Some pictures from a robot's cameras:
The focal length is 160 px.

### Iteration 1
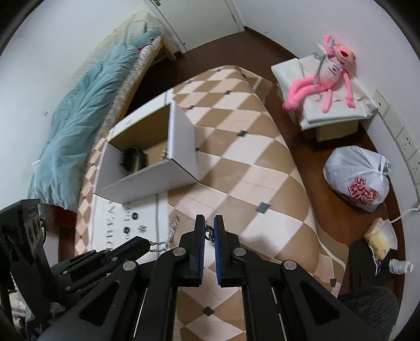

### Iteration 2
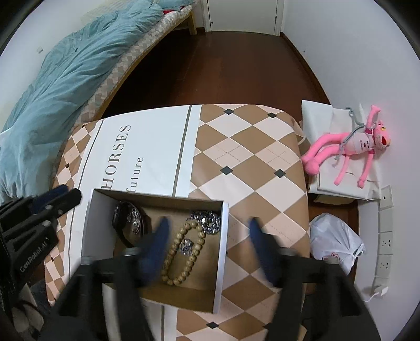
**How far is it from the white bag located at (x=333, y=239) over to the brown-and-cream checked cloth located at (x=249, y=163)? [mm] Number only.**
509

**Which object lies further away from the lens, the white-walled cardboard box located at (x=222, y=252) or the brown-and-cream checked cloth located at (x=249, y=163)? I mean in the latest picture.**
brown-and-cream checked cloth

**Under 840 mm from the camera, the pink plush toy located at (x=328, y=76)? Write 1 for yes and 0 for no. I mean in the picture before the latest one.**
1

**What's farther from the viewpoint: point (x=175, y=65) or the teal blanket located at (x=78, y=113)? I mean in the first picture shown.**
point (x=175, y=65)

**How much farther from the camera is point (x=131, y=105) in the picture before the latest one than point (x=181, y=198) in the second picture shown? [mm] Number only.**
1344

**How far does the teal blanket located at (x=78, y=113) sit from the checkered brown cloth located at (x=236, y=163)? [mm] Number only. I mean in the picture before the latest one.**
700

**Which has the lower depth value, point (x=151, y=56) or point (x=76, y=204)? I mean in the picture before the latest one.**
point (x=76, y=204)

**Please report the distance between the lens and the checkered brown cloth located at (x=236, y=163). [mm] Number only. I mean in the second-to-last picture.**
220

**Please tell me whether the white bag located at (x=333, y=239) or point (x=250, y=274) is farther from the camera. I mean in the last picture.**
white bag located at (x=333, y=239)

